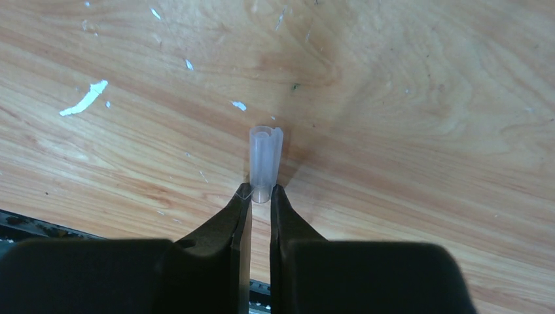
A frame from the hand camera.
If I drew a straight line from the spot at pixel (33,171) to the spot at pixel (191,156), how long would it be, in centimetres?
9.5 cm
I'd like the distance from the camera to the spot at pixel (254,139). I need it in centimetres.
13.3 cm
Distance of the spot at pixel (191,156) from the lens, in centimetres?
14.3 cm
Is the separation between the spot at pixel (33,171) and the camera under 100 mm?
No
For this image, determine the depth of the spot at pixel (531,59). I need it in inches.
4.1 in
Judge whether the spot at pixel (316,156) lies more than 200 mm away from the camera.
No
